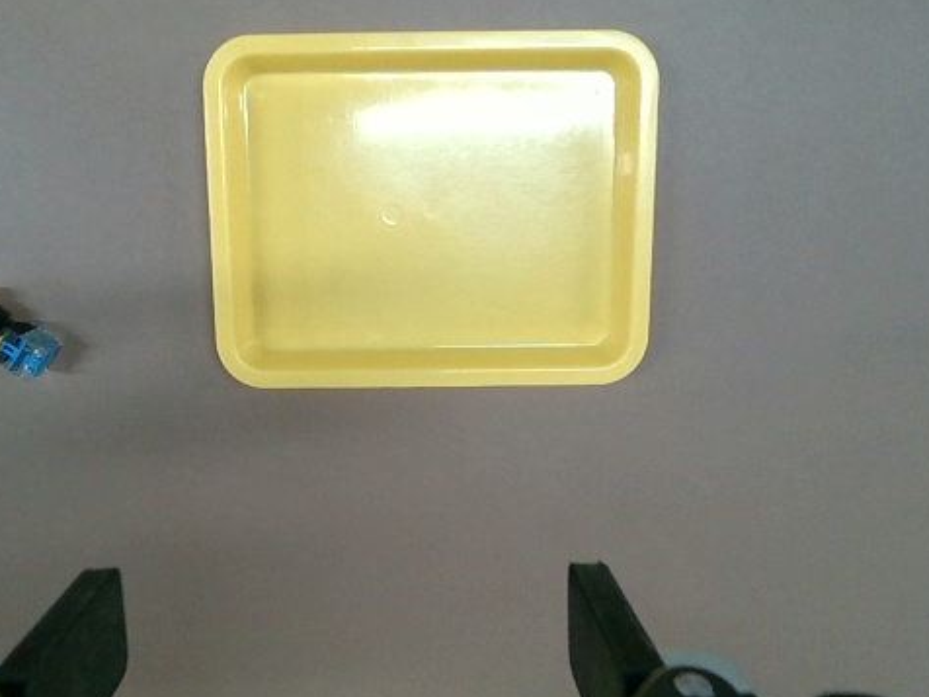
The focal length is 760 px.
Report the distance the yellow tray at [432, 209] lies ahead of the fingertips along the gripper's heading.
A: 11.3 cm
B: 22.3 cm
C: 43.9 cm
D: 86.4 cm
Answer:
C
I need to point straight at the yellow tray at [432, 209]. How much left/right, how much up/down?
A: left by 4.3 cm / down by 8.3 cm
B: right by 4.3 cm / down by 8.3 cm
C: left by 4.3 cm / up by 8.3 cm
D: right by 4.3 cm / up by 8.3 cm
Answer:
D
